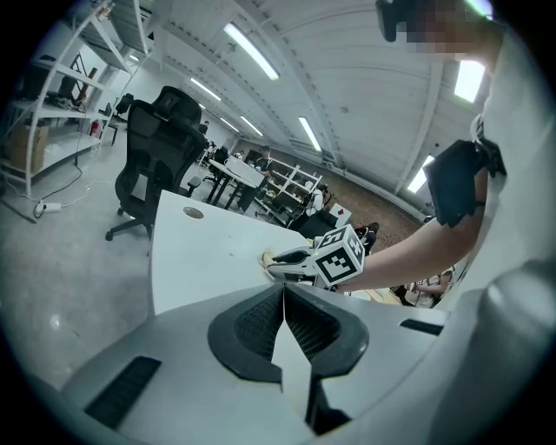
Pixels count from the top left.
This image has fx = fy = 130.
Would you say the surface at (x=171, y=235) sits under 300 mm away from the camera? yes
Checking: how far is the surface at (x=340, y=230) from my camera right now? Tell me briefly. It's about 232 mm away.
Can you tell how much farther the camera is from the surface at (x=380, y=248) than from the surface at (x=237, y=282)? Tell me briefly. The surface at (x=380, y=248) sits 2793 mm further back.
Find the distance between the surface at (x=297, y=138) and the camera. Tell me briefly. About 4086 mm from the camera.
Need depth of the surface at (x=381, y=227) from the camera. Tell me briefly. About 3119 mm.
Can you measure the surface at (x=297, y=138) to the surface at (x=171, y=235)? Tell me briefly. Around 4890 mm.
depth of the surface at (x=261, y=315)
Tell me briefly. The depth is 75 mm.
